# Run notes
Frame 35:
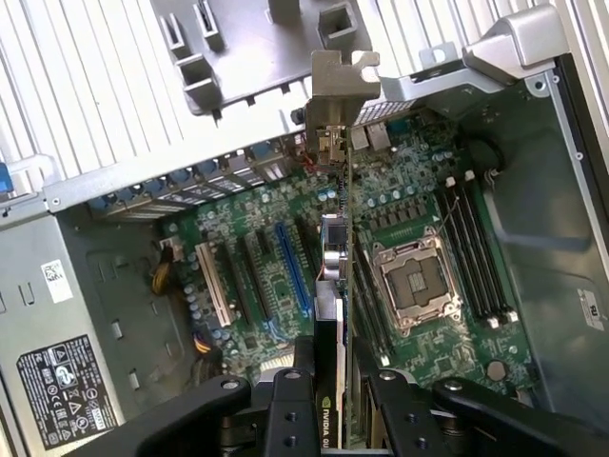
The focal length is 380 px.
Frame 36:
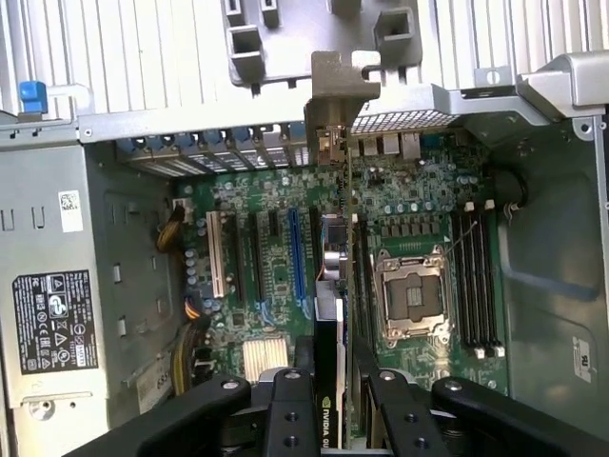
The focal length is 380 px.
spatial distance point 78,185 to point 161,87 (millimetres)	203
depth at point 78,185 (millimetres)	238
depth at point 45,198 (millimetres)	238
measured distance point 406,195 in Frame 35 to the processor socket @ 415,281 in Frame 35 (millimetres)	88
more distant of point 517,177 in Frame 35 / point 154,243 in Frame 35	point 154,243 in Frame 35
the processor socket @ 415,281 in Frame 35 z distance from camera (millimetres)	381
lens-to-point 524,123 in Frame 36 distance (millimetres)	259
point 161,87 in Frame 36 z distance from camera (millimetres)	398
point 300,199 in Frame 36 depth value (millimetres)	381
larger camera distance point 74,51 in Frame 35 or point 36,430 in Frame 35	point 74,51 in Frame 35
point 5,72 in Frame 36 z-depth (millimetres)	399
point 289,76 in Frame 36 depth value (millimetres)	394
